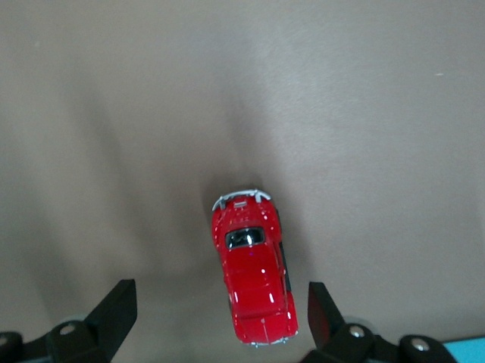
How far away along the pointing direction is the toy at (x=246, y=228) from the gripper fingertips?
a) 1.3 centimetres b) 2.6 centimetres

a

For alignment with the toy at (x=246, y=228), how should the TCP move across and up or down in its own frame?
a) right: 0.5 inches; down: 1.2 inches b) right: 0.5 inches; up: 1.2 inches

b

